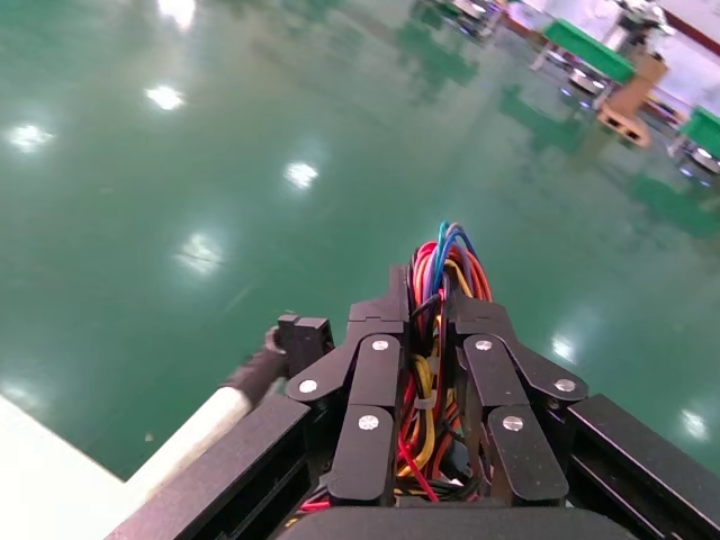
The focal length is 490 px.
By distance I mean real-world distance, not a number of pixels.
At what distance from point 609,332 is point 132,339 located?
81.38 inches

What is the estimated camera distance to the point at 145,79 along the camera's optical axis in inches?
89.86

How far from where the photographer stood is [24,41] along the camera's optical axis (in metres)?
2.15

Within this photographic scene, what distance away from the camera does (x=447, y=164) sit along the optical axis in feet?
9.36

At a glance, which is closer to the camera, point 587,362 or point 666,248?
point 587,362

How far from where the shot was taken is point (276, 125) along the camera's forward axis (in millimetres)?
2428

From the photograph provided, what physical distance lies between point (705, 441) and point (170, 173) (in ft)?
8.11

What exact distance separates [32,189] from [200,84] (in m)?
1.06

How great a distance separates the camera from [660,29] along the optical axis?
17.296 ft

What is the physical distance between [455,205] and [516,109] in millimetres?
2026

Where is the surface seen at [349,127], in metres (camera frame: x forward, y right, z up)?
(2.704, -0.054, 0.779)

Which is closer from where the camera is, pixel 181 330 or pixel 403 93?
pixel 181 330

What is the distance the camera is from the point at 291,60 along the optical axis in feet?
9.92

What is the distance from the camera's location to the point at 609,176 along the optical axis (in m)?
3.91

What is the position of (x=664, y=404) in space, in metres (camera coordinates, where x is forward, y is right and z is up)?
(2.082, 1.356, -0.599)

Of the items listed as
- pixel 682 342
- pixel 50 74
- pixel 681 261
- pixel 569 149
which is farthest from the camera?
pixel 569 149

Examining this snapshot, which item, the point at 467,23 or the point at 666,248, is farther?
the point at 467,23

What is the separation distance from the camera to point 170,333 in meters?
1.43

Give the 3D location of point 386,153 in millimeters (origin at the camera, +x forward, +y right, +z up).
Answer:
(2669, 148, 632)

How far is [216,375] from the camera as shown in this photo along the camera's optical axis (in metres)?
1.39

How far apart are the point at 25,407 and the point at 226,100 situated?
5.572 feet

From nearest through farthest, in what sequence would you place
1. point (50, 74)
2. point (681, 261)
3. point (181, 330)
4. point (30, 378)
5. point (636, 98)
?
point (30, 378), point (181, 330), point (50, 74), point (681, 261), point (636, 98)

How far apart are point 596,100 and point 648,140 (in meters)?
0.71
